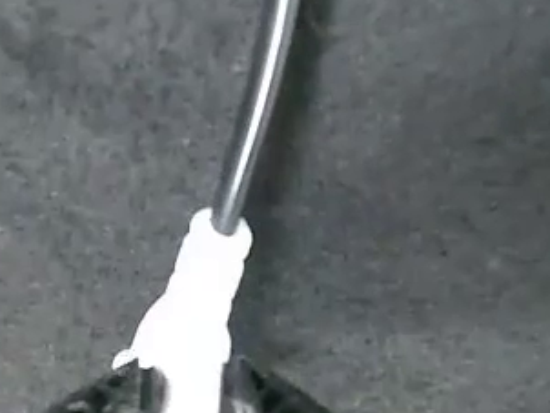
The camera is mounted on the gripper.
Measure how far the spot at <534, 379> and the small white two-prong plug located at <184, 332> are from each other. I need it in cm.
Around 5.9 centimetres.
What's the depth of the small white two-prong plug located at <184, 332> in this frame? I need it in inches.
That's 4.8 inches.
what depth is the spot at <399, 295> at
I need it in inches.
Depth: 5.1 inches.
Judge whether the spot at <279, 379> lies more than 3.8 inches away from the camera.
yes
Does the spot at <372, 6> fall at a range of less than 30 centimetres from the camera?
yes
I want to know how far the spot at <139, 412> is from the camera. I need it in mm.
116 millimetres from the camera.
